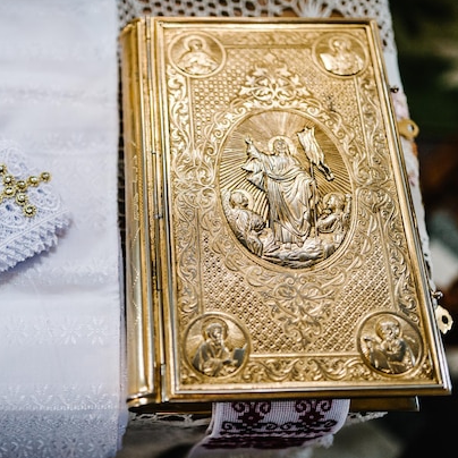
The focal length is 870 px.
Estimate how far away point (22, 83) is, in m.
0.751
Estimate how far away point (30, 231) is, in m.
0.676
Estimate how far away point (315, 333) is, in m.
0.655
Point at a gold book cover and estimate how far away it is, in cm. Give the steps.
Location: (270, 219)
Opposite edges: (215, 18), (314, 396)
Apparent span = sqrt((314 - 215)^2 + (396 - 18)^2) = 391 px
True span: about 30.8 cm
Depth = focal length * true span / apparent span = 870 * 30.8 / 391 = 68.5 cm
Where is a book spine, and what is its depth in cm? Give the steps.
Location: (137, 220)
Opposite edges: (134, 23), (144, 404)
Apparent span = sqrt((144 - 134)^2 + (404 - 23)^2) = 381 px
True span: about 30.0 cm
Depth = focal length * true span / apparent span = 870 * 30.0 / 381 = 68.5 cm
